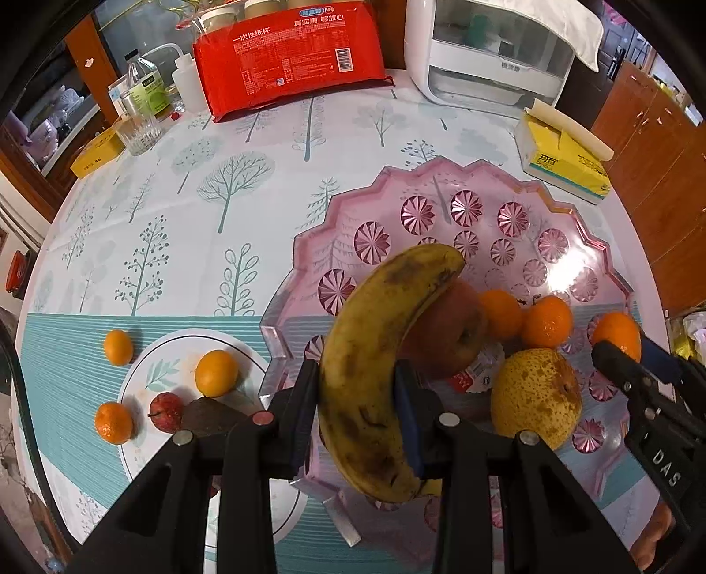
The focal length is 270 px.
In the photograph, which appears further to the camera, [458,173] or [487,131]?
[487,131]

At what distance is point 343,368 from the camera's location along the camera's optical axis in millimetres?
105

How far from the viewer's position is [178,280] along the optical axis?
22.6 cm

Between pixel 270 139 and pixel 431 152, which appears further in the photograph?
pixel 270 139

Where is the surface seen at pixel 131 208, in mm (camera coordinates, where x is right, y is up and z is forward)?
(-312, 129, 274)

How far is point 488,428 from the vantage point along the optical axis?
0.17 m

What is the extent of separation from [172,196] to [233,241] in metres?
0.14

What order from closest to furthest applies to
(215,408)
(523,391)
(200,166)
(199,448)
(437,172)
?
1. (199,448)
2. (523,391)
3. (215,408)
4. (437,172)
5. (200,166)

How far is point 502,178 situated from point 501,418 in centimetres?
17.5

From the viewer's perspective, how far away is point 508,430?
126mm

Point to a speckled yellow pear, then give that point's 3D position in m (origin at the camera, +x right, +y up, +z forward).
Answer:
[536, 398], at (0.104, -0.055, 0.118)

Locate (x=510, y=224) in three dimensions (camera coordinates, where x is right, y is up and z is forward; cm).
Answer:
(13.1, 6.1, 19.0)

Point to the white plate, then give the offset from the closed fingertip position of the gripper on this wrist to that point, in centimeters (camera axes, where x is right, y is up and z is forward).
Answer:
(140, 383), offset (-19.7, -4.5, 5.8)

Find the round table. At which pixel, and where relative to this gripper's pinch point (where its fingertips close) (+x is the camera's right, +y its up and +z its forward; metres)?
(185, 212), offset (-0.190, 0.134, 0.128)

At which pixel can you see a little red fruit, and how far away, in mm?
(166, 410), 157 mm

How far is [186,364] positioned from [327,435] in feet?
0.52

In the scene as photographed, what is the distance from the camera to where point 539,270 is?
0.617 feet

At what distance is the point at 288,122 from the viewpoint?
1.029 feet

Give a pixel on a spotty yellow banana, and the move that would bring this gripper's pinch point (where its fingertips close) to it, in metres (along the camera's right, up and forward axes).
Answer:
(379, 353), offset (0.012, 0.013, -0.022)

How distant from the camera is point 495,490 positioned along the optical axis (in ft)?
0.39

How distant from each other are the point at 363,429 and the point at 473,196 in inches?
7.20

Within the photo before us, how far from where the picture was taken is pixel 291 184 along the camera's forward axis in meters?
0.26
